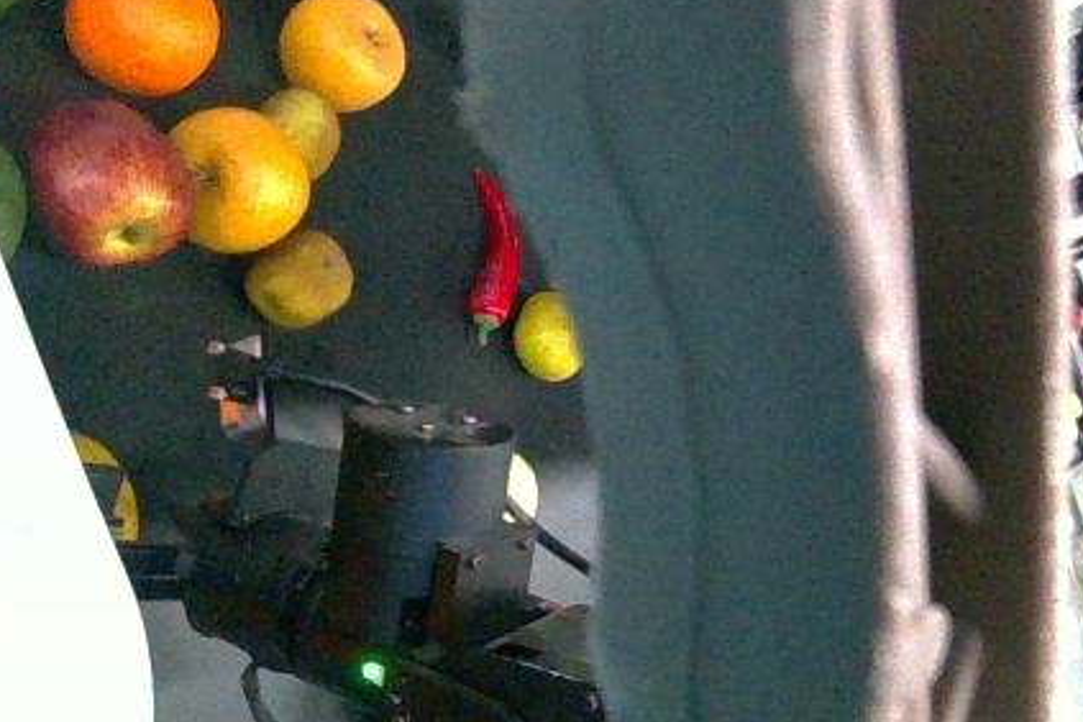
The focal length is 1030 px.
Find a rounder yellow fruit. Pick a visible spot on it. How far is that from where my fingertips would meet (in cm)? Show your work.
Where the fingertips would meet: pixel (756, 583), depth ≈ 10.2 cm
Rounder yellow fruit: pixel (546, 336), depth ≈ 77.9 cm
Ahead = object depth − fingertip depth = 77.9 − 10.2 = 67.7 cm
Right of the fingertips ≈ -10.0 cm
Down from the fingertips ≈ -4.5 cm
Distance = √(ahead² + right² + down²) = √(67.7² + (-10.0)² + (-4.5)²) = 68.6 cm
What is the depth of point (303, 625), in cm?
36.7
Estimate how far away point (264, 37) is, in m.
0.68
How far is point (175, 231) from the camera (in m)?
0.52
